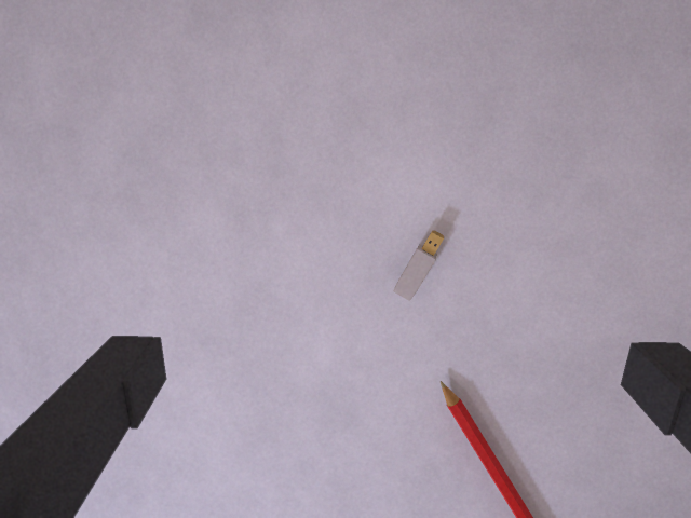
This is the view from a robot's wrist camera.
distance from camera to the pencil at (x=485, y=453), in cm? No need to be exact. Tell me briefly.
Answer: 31 centimeters, roughly.
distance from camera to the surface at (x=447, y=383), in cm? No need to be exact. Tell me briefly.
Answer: 31 centimeters, roughly.
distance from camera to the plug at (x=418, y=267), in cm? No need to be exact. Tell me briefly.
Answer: 28 centimeters, roughly.
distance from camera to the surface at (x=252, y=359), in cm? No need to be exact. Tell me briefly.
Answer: 35 centimeters, roughly.
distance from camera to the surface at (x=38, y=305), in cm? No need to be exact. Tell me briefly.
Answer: 39 centimeters, roughly.
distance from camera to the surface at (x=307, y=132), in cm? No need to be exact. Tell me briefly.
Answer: 29 centimeters, roughly.
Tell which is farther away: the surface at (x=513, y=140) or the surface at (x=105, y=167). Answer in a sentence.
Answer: The surface at (x=105, y=167) lies farther out.
